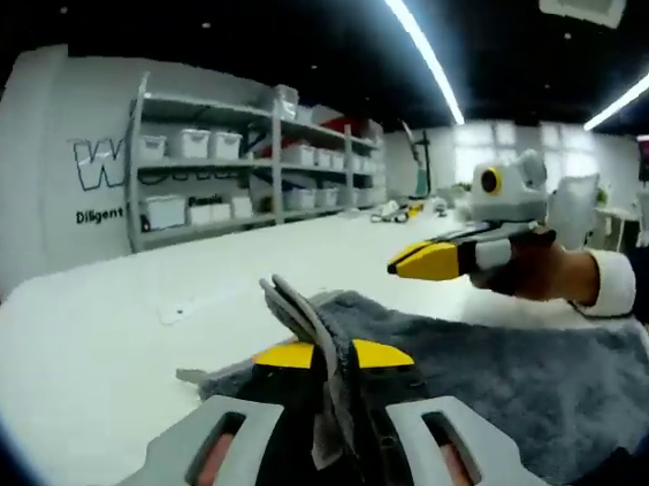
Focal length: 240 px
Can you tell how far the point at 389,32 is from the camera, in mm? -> 2030 mm
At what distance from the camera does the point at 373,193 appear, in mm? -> 4758 mm
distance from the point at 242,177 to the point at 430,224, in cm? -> 259.7 cm
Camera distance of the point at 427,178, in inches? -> 80.8 in
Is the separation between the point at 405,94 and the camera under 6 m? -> yes
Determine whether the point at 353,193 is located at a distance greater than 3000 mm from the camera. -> yes
